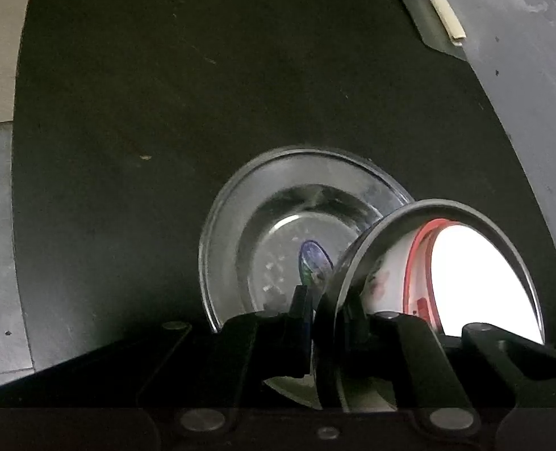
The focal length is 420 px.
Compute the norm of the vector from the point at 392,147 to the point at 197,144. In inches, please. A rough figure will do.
7 in

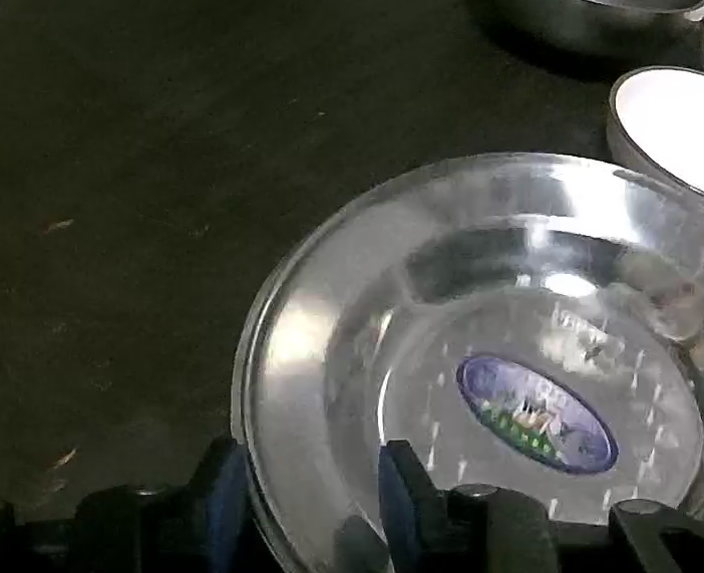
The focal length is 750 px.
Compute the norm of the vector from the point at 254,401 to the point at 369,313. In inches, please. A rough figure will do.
2 in

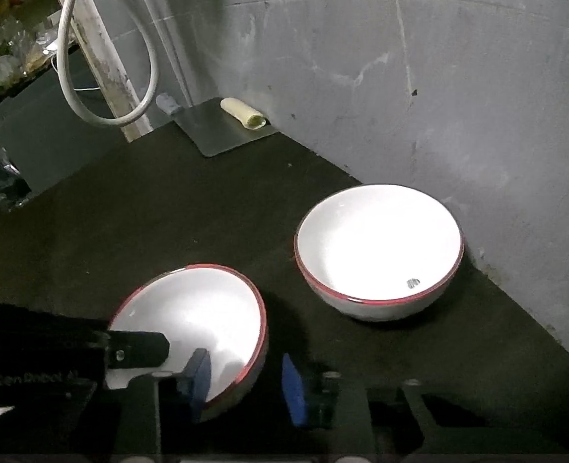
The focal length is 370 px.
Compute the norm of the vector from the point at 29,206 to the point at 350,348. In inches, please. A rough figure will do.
19 in

